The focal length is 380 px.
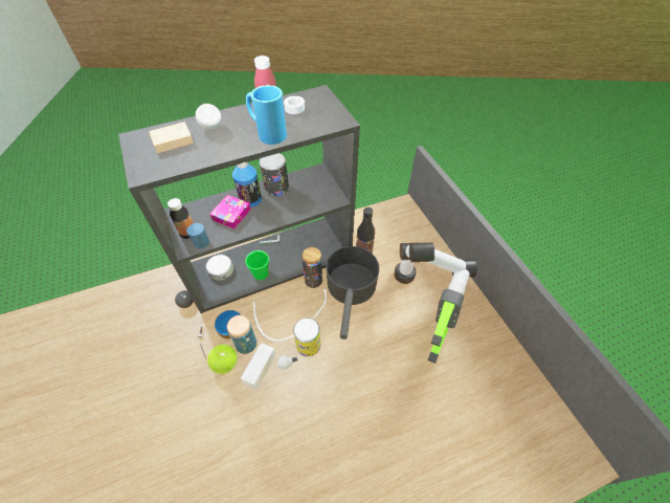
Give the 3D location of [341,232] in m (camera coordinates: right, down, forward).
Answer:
(0.023, -0.066, 1.303)

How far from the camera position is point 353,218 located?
1.182 metres

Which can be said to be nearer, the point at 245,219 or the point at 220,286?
the point at 245,219

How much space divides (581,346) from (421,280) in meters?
0.494

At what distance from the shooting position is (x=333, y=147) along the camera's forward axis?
1100mm

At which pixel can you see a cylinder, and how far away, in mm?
(198, 236), 984 mm

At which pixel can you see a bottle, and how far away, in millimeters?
[366, 231], 1214 millimeters

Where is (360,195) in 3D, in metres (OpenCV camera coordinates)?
(0.183, -0.399, 2.720)

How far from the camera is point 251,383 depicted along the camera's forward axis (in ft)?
3.377

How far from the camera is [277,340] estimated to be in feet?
3.777

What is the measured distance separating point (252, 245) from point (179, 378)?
49.4 centimetres

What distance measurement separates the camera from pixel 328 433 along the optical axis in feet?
3.278

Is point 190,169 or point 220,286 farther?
point 220,286

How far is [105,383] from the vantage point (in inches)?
42.47

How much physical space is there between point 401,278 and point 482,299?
270 mm

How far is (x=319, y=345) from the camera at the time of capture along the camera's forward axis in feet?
3.663

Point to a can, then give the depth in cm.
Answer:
(274,175), 107.4 cm

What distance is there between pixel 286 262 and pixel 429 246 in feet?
1.671

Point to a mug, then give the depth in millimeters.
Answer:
(268, 113), 814 millimeters

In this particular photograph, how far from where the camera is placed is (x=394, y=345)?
114.9 centimetres
